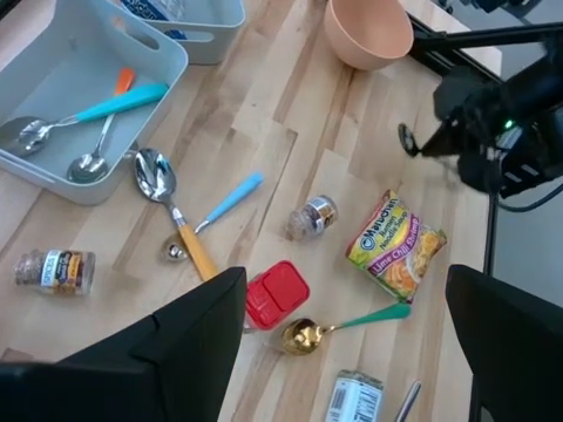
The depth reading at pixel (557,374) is 2.4 inches.
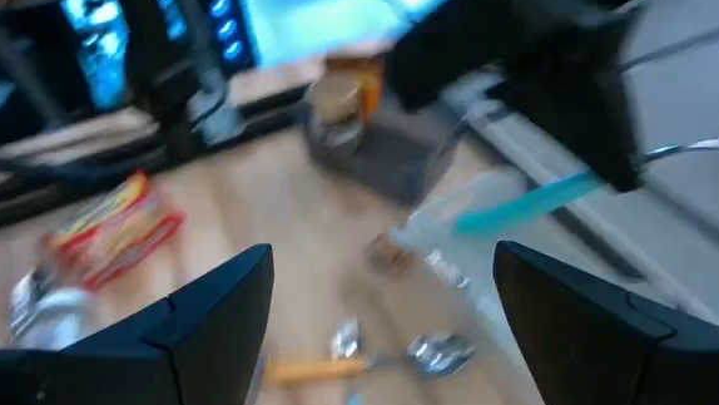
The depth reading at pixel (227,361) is 3.0 inches.
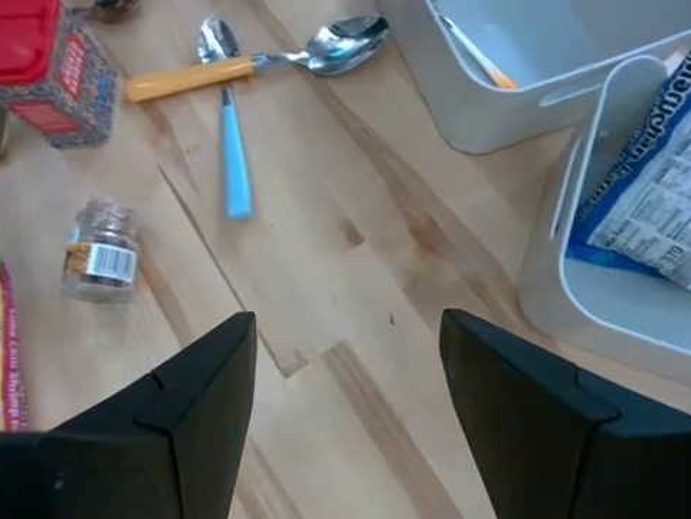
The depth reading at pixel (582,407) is 2.6 inches.
